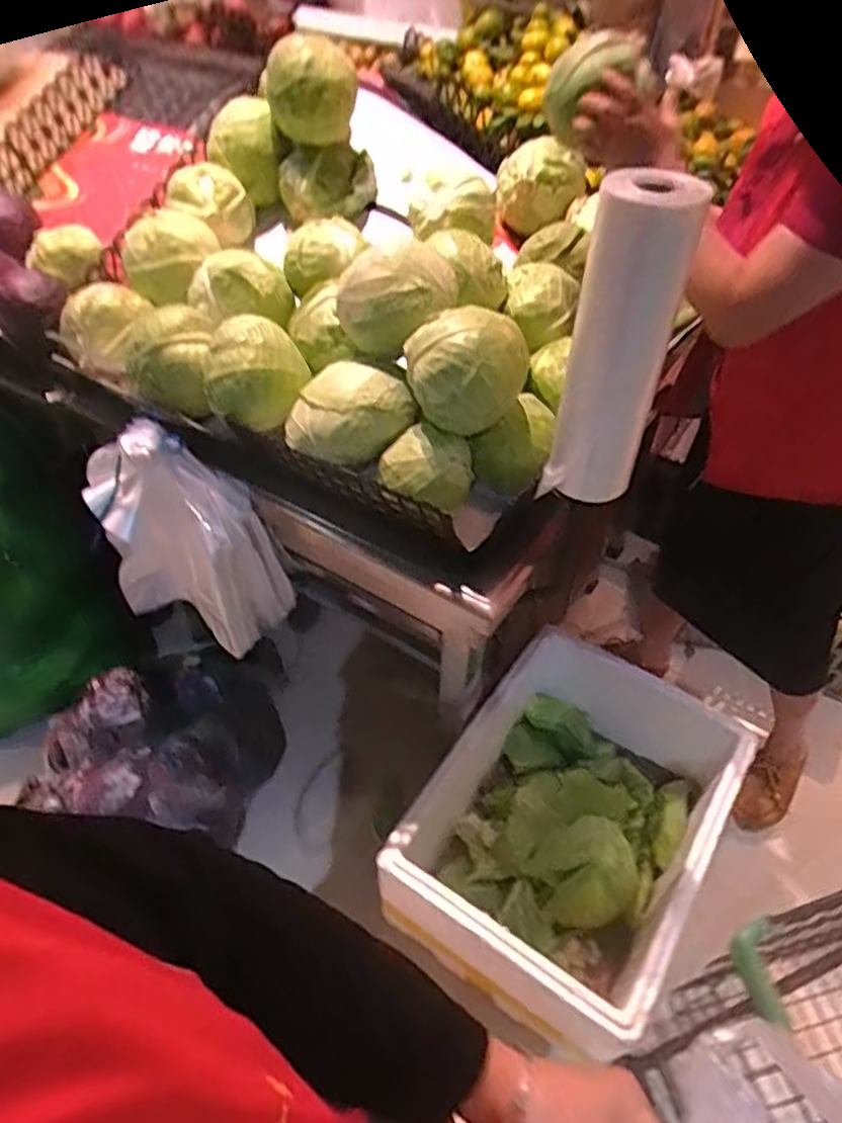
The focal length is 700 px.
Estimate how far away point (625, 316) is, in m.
0.70
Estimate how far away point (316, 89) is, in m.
0.99
